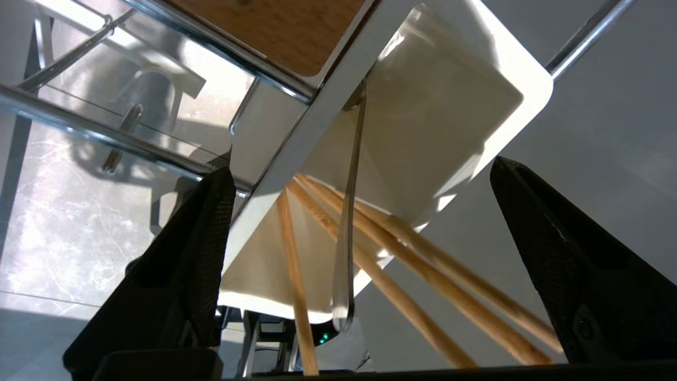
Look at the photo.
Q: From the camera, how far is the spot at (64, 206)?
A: 76.3 cm
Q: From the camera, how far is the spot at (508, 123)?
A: 13.3 cm
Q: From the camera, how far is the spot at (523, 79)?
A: 12.4 cm
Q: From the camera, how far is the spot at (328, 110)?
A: 11.6 cm
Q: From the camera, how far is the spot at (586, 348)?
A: 8.5 cm
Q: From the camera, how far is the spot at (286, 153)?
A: 12.2 cm
